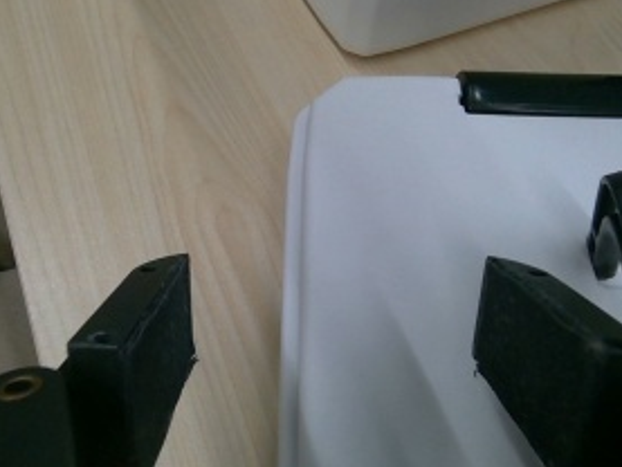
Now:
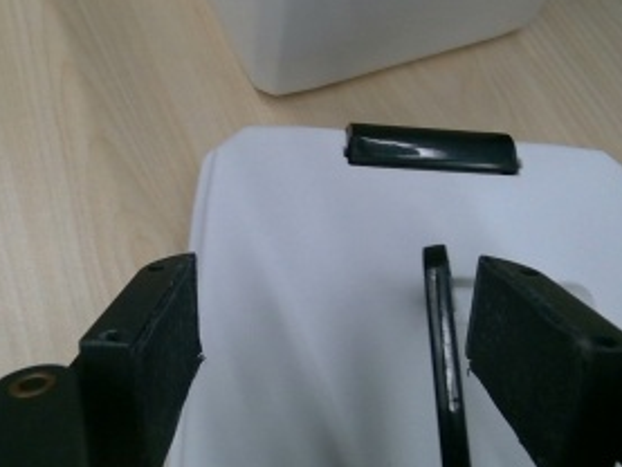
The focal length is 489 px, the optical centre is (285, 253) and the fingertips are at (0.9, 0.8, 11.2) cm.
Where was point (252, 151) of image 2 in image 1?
[353, 103]
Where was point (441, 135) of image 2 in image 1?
[572, 80]
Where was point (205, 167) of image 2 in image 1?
[299, 124]
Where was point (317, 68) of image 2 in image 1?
[411, 25]
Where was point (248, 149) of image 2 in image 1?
[348, 101]
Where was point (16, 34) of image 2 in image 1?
[86, 10]
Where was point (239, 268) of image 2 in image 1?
[341, 233]
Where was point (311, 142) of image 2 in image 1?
[419, 91]
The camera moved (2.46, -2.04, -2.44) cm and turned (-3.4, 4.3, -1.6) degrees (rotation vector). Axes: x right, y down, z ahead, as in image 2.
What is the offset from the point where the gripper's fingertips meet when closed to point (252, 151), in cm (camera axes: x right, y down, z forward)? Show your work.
In image 1: (353, 103)
Lens distortion: small
With the camera's turn undone = (353, 103) rotated by (3.4, -4.3, 1.6) degrees = (321, 73)
Parallax in y = 73 - 151 = -78 px
Pixels from centre = 73 - 253 = -180 px
Depth = (focal length * move down - pixels from centre * move ahead) / parallax = (489 * (-2.04) - (-180) * (-2.44)) / (-78) = (-997.56 - 439.2) / (-78) = -1436.76 / (-78) = 18.4 cm
Right of the camera = (x - centre x) * depth / focal length = (252 - 285) * 18.4 / 489 = -1.2 cm
Down from the camera = (y - centre y) * depth / focal length = (151 - 253) * 18.4 / 489 = -3.8 cm
From the fingertips = (right, down, depth) - fingertips = (-1.2, -3.8, 18.4) - (0.9, 0.8, 11.2) = (-2.1, -4.6, 7.2) cm
Is that point where the fingertips would close? no
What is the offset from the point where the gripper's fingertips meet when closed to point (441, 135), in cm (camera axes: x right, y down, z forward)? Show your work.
In image 1: (572, 80)
Lens distortion: small
With the camera's turn undone = (572, 80) rotated by (3.4, -4.3, 1.6) degrees = (535, 62)
Parallax in x = 535 - 441 = 94 px
Pixels from centre = 535 - 285 = 250 px
Depth = (focal length * move right - pixels from centre * move ahead) / parallax = (489 * 2.46 - 250 * (-2.44)) / 94 = (1202.94 - (-610)) / 94 = 1812.94 / 94 = 19.3 cm
Right of the camera = (x - centre x) * depth / focal length = (441 - 285) * 19.3 / 489 = 6.2 cm
Down from the camera = (y - centre y) * depth / focal length = (135 - 253) * 19.3 / 489 = -4.7 cm
From the fingertips = (right, down, depth) - fingertips = (6.2, -4.7, 19.3) - (0.9, 0.8, 11.2) = (5.3, -5.5, 8.1) cm
Is that point where the fingertips would close? no
